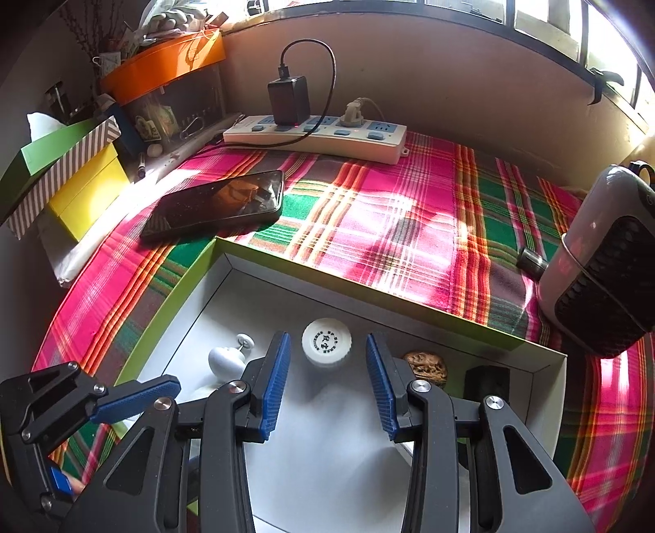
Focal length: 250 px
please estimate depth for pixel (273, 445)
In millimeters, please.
Pixel (273, 445) sits about 115 millimeters away.
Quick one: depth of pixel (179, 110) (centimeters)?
Depth: 33.5 centimeters.
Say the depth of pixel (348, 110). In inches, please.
The depth is 10.5 inches.
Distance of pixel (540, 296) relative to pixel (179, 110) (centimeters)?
I get 57.5 centimeters.
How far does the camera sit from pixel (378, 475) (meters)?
0.101 meters or so.
